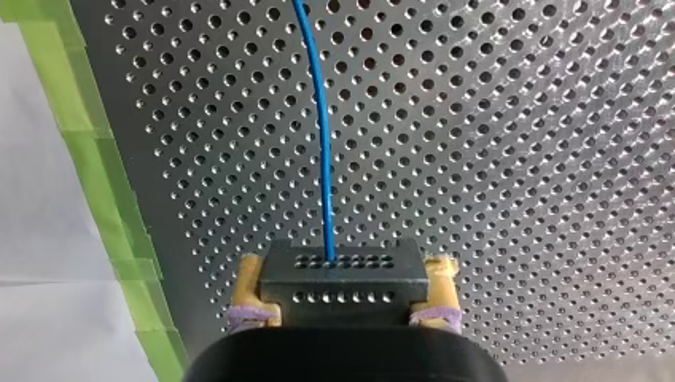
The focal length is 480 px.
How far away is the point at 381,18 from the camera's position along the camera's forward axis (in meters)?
0.32

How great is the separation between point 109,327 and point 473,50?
0.43 meters

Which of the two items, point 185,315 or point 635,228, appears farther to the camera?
point 185,315

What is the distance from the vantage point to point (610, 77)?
1.117 feet

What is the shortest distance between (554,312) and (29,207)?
48.7 cm

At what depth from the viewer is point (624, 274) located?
436 millimetres

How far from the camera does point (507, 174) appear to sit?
1.261 feet

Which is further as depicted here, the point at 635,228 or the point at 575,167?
the point at 635,228

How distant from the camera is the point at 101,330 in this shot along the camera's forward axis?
49.0 cm

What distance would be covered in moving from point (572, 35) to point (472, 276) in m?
0.22

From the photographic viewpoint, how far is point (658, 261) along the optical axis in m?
0.43

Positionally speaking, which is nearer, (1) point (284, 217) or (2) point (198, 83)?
(2) point (198, 83)

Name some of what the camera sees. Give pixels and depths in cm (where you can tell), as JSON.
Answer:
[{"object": "dark connector", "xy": [343, 295]}, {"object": "blue cable", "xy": [322, 136]}, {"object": "perforated table", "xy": [516, 159], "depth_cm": 37.5}]

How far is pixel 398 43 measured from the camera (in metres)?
0.33

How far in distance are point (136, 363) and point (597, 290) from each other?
18.56 inches

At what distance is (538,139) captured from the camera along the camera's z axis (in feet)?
1.20

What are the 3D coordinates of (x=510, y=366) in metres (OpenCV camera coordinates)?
(0.180, 0.171, 0.506)

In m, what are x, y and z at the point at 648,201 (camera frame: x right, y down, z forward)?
(0.254, -0.003, 0.395)
